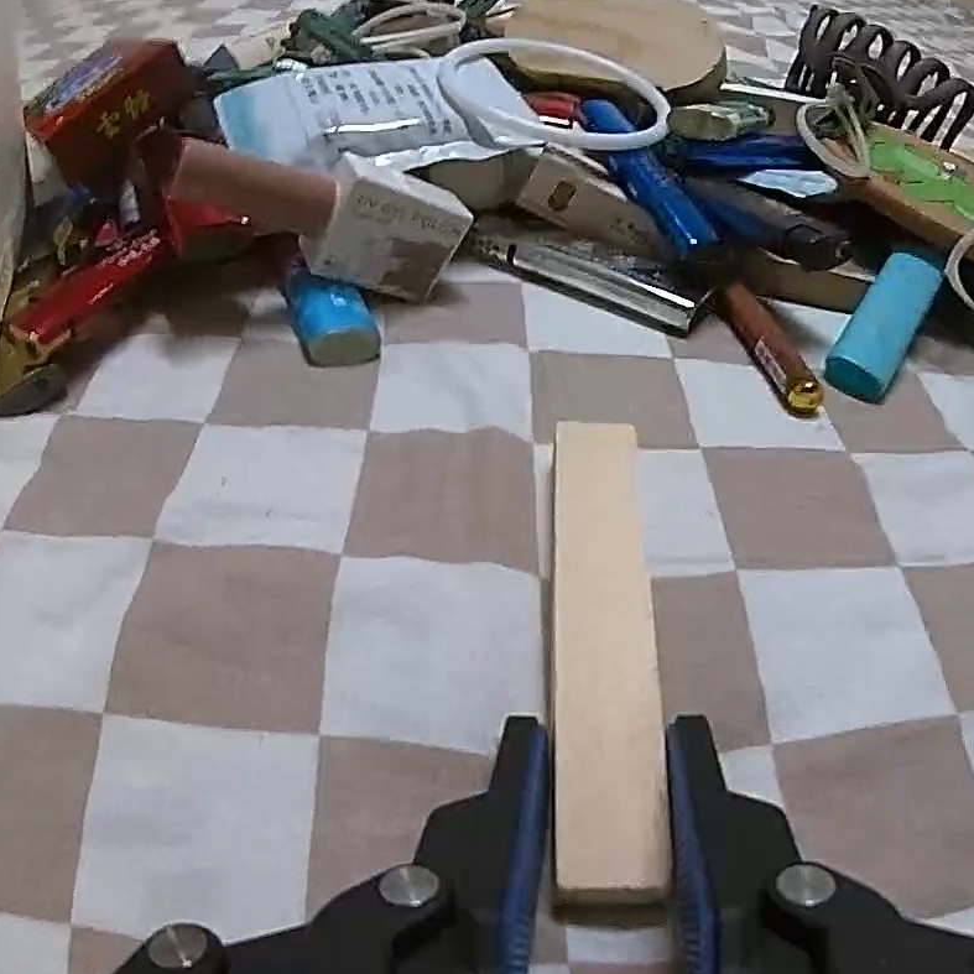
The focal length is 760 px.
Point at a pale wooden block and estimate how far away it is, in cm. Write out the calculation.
Pixel: (603, 667)
Edges: (546, 674), (659, 670)
Span in the image = sqrt((659 - 546)^2 + (674 - 670)^2) = 113 px
Actual span: about 1.9 cm
Depth = focal length * actual span / span in the image = 760 * 1.9 / 113 = 12.8 cm
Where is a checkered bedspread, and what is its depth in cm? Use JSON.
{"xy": [312, 642], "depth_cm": 12.7}
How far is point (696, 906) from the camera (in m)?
0.08
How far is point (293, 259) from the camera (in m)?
0.20
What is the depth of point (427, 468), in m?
0.16
